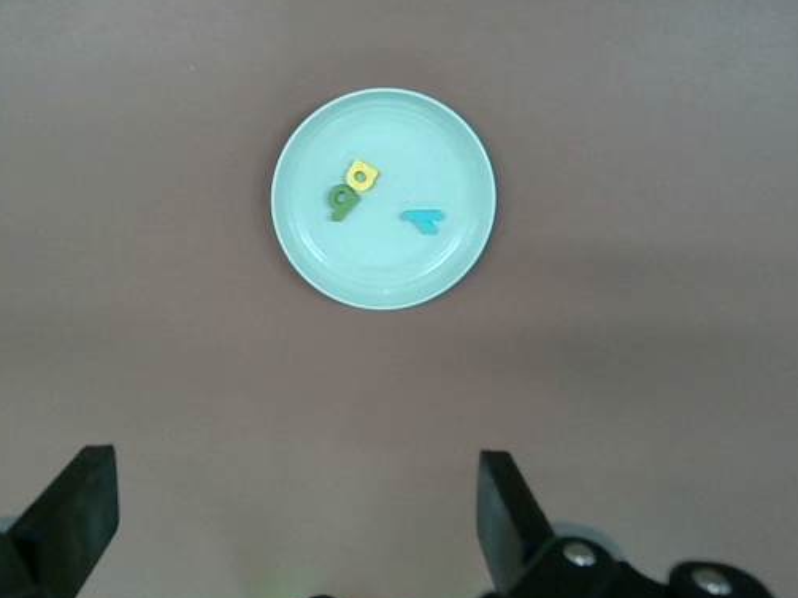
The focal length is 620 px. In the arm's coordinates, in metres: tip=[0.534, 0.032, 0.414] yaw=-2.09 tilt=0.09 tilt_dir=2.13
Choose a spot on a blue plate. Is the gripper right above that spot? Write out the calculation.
Blue plate: at (391, 245)
Spot straight below the gripper: (346, 217)
Gap right in the image ≈ 0.042 m
Gap up in the image ≈ -0.027 m
Image right, in the arm's axes = (cos(yaw), sin(yaw)) = (cos(-2.09), sin(-2.09)) = (-0.496, -0.868)
Image up, in the arm's axes = (-sin(yaw), cos(yaw)) = (0.868, -0.496)
Move = gap right × image right + gap up × image up = 0.042 × (-0.496, -0.868) + (-0.027) × (0.868, -0.496) = (-0.044, -0.023) m
Goal = tip + move = (0.534, 0.032) + (-0.044, -0.023) = (0.490, 0.009) m
Length of the move = √((-0.044)² + (-0.023)²) = 0.050 m
Lined up (within 0.02 m)? 0.050 ≥ 0.02, so no
